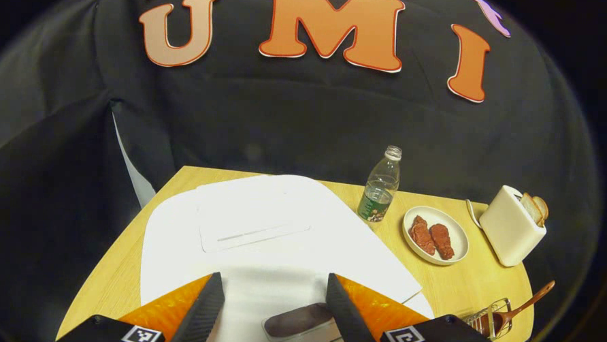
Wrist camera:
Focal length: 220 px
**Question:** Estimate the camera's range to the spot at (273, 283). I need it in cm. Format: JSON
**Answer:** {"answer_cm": 14.3}

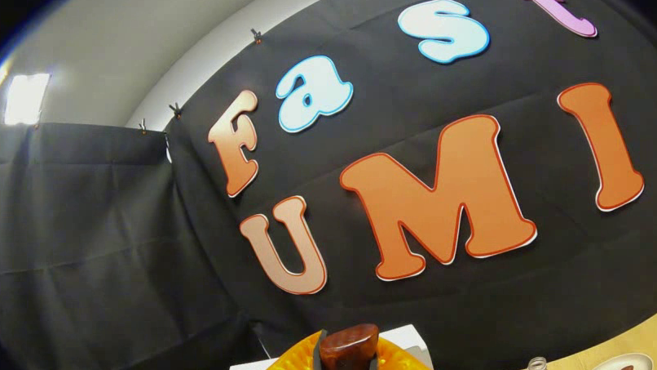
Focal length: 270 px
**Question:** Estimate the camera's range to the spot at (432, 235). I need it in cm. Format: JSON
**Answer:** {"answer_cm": 49.9}

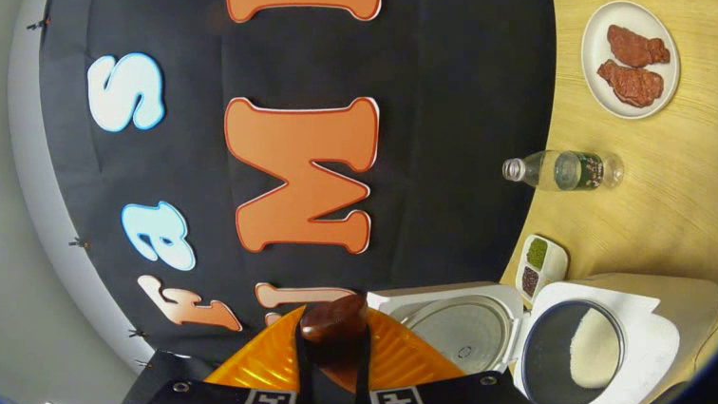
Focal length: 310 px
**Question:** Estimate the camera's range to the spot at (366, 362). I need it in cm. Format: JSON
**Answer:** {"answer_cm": 9.1}

